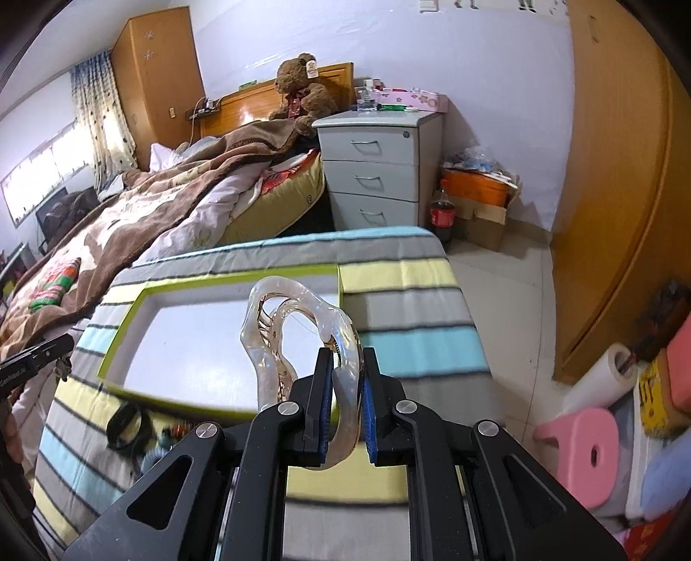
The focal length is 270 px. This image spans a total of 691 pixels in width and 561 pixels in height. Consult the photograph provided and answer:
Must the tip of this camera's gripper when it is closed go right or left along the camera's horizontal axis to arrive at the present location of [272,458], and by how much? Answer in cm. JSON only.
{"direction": "left", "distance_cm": 1.8}

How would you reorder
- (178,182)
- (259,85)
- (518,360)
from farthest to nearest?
1. (259,85)
2. (178,182)
3. (518,360)

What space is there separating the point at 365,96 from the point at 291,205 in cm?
58.5

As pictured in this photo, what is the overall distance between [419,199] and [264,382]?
0.94m

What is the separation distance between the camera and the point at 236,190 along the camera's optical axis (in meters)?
0.77

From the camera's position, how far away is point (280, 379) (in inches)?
4.33

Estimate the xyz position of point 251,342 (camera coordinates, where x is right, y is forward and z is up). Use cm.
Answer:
(-4.1, 11.3, -2.4)

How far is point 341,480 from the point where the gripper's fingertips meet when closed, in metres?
0.10

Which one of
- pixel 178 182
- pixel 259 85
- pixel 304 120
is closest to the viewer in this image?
pixel 304 120

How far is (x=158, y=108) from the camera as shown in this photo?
4.306ft

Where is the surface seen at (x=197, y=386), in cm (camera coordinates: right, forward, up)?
(-14.1, 21.6, -9.3)

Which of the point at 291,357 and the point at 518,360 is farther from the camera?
the point at 518,360

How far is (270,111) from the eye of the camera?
4.427 feet

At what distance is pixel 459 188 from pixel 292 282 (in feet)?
3.48

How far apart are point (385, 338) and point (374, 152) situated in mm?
798

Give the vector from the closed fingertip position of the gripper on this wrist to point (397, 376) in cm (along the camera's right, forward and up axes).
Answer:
(4.4, 7.9, -3.5)

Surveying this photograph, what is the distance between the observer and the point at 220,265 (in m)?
0.36

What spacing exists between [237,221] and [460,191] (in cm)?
86.7

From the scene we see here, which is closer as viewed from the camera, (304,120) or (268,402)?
(268,402)

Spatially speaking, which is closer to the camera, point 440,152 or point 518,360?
point 518,360

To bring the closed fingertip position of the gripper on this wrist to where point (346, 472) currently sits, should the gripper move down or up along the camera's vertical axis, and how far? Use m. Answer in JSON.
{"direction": "down", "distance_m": 0.093}

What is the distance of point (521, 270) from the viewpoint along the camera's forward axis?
960 millimetres

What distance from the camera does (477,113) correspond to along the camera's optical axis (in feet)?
2.91

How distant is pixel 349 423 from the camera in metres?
0.10

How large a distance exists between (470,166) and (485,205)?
7.67 inches

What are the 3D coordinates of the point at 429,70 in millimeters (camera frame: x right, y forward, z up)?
(390, 856, 1005)

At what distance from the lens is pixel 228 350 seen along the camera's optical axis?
0.24 metres
